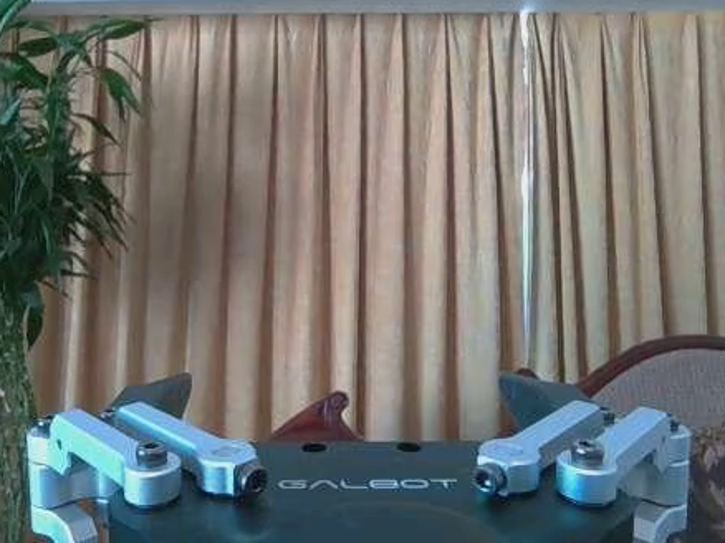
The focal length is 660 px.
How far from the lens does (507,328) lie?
2.51 metres

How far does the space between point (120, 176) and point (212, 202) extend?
1.261 ft

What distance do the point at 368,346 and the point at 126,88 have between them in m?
1.27

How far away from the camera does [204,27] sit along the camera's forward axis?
2.57m

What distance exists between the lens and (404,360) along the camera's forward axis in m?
2.49

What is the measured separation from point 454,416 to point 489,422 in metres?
0.13

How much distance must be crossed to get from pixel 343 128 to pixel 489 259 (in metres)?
0.76

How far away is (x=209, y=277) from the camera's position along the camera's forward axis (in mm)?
2499

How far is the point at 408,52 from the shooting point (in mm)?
2588

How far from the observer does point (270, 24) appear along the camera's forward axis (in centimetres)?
258.2

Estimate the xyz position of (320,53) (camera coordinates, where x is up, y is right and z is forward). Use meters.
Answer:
(0.880, -0.172, 2.584)

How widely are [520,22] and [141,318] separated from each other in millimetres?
1901

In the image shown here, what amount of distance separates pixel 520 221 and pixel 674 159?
0.67 meters

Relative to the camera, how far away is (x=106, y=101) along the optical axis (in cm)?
252.6

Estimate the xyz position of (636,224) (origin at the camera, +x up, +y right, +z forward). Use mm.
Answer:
(185, 1052, 2588)

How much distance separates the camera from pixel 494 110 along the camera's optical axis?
256.8 cm

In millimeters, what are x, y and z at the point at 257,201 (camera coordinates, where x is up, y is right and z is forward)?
(277, -415, 2530)

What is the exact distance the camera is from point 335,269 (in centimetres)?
251.9
